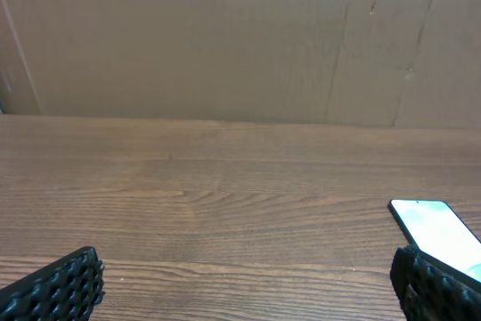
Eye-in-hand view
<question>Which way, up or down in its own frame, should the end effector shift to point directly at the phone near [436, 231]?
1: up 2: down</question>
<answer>2</answer>
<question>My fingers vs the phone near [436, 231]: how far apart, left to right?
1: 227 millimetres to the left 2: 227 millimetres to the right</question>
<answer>2</answer>
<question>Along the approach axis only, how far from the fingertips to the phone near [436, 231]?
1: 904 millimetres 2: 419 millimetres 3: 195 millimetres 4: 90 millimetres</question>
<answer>3</answer>
